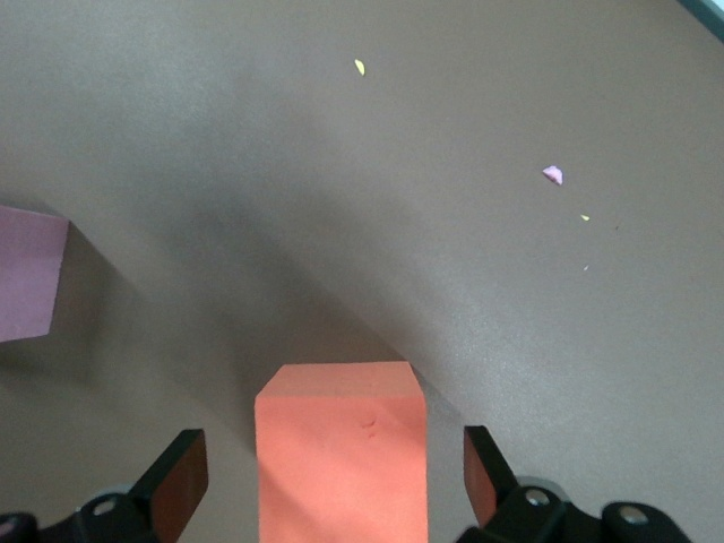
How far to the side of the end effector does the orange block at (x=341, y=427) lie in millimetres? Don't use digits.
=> right: two millimetres
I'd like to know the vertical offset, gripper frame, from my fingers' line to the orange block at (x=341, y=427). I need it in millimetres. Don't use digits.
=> up: four millimetres
